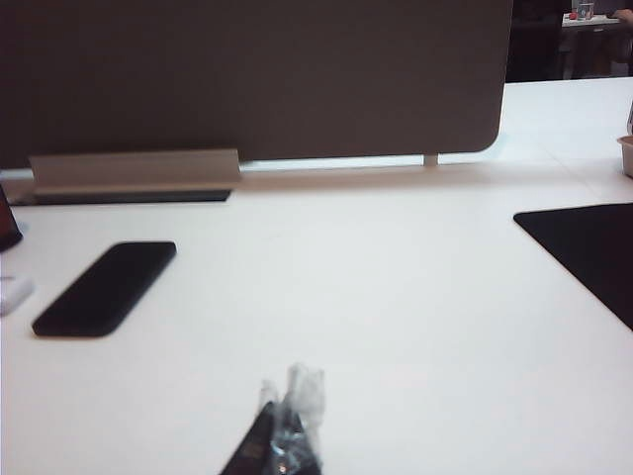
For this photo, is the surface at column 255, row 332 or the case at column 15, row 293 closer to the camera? The surface at column 255, row 332
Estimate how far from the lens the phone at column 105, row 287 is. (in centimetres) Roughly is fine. Approximately 47 cm
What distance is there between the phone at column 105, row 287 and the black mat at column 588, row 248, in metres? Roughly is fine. Approximately 0.51 m
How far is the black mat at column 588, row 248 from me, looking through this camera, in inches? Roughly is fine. Approximately 19 in
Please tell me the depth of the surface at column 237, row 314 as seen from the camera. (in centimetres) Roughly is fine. Approximately 42 cm
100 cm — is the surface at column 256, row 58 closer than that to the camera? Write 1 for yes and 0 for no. 1
